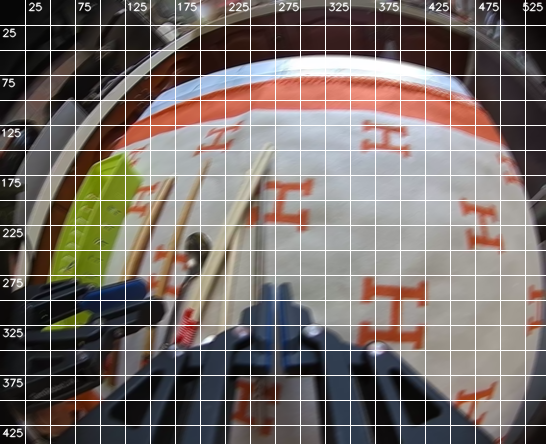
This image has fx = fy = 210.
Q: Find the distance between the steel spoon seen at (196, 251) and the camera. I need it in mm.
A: 150 mm
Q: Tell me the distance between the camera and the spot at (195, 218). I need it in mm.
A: 173 mm
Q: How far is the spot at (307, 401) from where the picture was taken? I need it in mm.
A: 98 mm
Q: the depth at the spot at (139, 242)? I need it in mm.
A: 177 mm
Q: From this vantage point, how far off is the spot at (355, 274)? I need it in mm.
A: 123 mm
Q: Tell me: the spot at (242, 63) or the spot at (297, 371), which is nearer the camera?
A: the spot at (297, 371)
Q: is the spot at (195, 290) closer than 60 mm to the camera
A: no
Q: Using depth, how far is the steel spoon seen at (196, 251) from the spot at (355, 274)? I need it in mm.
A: 114 mm
